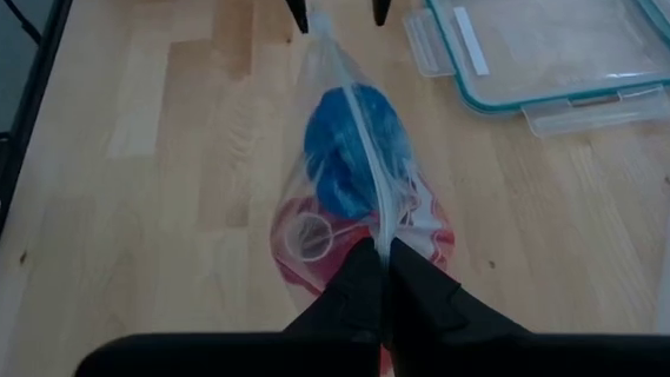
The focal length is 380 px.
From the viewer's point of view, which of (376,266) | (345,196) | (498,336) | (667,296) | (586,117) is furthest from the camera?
(586,117)

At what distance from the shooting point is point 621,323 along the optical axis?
0.268 m

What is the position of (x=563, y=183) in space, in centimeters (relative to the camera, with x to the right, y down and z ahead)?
(19.3, -0.4, 31.6)

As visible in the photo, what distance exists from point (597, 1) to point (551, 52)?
3.84 inches

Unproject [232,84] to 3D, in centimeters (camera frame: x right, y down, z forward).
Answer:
(-10.0, -10.2, 37.4)

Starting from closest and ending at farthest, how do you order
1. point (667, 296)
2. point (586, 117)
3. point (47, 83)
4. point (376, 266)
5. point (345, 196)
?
point (376, 266) → point (345, 196) → point (667, 296) → point (586, 117) → point (47, 83)

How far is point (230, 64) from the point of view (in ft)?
1.262

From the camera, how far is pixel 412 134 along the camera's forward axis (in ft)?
1.120

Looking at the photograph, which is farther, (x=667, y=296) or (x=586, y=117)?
(x=586, y=117)

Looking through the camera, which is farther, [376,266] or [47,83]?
[47,83]

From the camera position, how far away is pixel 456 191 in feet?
1.040

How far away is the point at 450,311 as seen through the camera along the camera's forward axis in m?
0.064

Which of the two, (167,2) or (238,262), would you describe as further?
(167,2)

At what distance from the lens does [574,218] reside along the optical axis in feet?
0.994

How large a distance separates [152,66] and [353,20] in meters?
0.212

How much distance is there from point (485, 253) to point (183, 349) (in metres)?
0.293

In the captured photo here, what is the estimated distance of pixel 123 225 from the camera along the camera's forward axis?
316mm

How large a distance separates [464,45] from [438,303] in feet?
1.216

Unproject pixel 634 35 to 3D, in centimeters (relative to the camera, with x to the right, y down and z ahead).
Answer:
(30.6, -15.6, 37.9)

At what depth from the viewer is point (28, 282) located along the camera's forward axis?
29.8cm

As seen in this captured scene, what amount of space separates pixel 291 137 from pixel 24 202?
233mm

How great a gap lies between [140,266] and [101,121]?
153 mm

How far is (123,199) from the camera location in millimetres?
326
